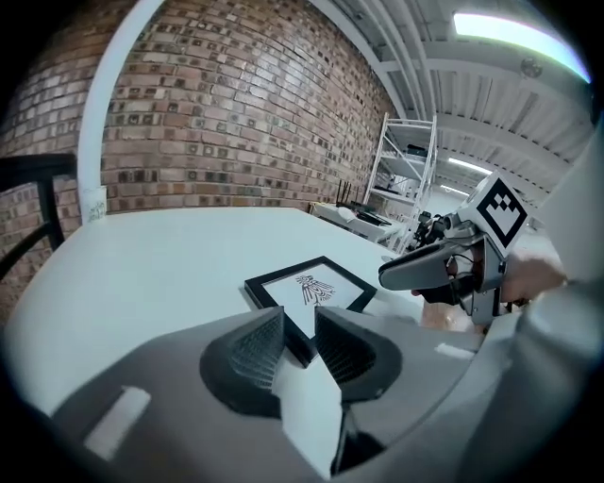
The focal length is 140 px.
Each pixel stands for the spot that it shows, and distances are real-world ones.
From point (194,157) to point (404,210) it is 313.5 cm.
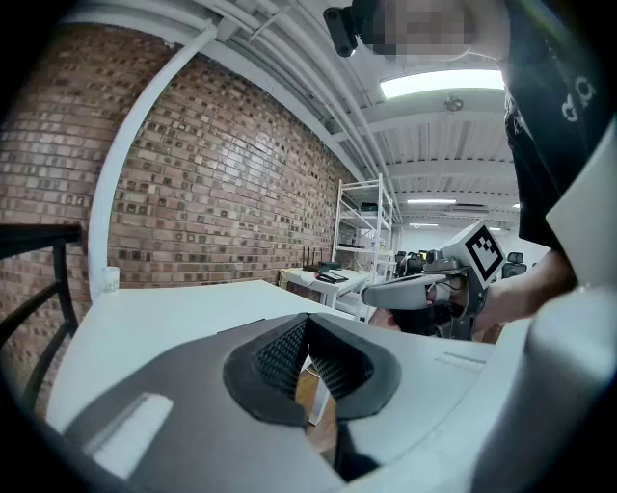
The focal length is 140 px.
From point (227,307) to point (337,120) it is 216.2 cm.
